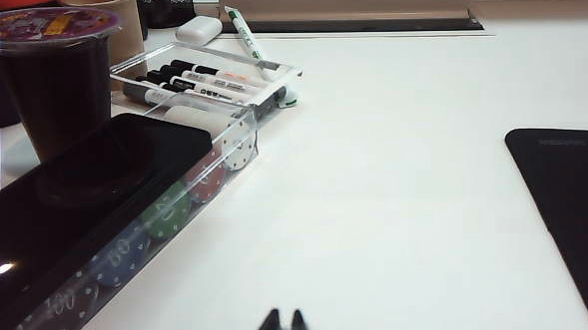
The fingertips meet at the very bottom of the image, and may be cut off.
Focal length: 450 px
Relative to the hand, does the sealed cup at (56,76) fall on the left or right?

left

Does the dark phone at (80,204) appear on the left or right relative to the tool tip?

left

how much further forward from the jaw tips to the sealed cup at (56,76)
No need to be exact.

20 centimeters

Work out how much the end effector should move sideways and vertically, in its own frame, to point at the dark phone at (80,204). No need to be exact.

12 centimeters left, 6 centimeters down

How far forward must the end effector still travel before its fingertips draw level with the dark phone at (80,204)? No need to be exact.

13 centimeters

